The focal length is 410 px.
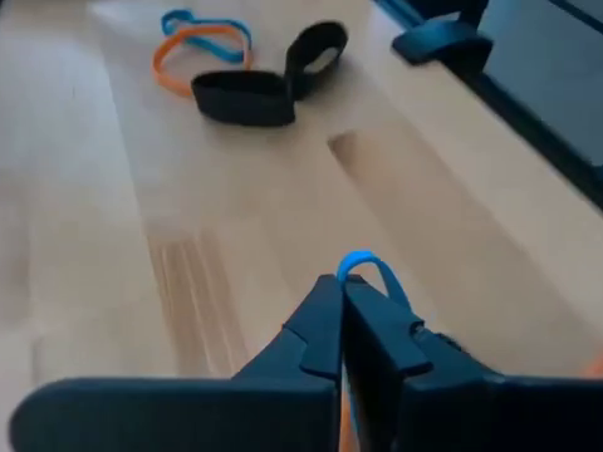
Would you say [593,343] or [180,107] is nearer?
[593,343]

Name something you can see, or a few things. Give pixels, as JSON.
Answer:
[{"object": "blue rubber band", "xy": [361, 258]}]

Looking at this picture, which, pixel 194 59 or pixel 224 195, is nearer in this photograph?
pixel 224 195

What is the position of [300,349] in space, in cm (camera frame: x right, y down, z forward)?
(0.0, 2.0, 6.6)

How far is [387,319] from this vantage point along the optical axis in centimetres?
7.8

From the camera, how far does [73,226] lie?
17.8 cm

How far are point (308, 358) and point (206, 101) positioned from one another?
0.573ft

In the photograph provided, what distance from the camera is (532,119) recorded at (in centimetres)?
20.9

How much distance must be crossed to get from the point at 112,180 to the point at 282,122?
0.09 m

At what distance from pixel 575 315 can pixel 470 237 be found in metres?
0.05

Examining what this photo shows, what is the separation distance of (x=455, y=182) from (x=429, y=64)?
0.09m

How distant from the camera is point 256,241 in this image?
0.558 ft

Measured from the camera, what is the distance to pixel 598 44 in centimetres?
160.4

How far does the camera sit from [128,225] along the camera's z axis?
178mm

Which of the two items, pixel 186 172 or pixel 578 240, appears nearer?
pixel 578 240

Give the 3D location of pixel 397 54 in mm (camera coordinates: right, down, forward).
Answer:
(59, -104, 248)

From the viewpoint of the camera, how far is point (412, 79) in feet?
0.76

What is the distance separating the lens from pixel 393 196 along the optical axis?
18.2 cm
